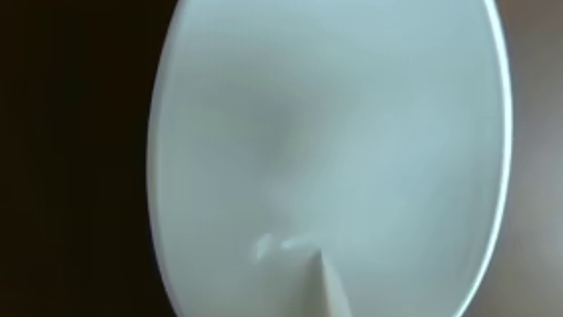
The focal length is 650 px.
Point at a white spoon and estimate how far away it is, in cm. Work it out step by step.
Location: (358, 242)
Opposite edges: (150, 194), (504, 194)
Size in pixels = 504 - 150 = 354 px
Real size ≈ 4.3 cm
Distance = focal length × real size / size in pixels = 650 × 4.3 / 354 = 7.9 cm
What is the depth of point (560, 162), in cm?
7.6
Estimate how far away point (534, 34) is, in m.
0.070
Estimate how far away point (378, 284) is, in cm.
8.3
